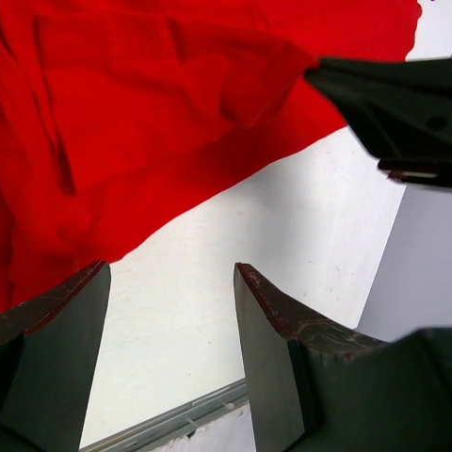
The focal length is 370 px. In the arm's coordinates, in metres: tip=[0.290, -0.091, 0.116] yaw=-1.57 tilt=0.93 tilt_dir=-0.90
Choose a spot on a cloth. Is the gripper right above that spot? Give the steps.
Cloth: at (79, 121)
Going straight down, the gripper lands at: (71, 224)
Gap right in the image ~ 0.009 m
Gap up in the image ~ 0.053 m
Image right, in the arm's axes = (cos(yaw), sin(yaw)) = (cos(-1.57), sin(-1.57)) = (0.001, -1.000)
Image up, in the arm's axes = (-sin(yaw), cos(yaw)) = (1.000, 0.001)
Move = gap right * image right + gap up * image up = 0.009 * (0.001, -1.000) + 0.053 * (1.000, 0.001) = (0.053, -0.009) m
Goal = tip + move = (0.290, -0.091) + (0.053, -0.009) = (0.343, -0.100) m
Length of the move = sqrt(0.053**2 + (-0.009)**2) = 0.054 m
Lined up (within 0.02 m)? 0.054 >= 0.02, so no
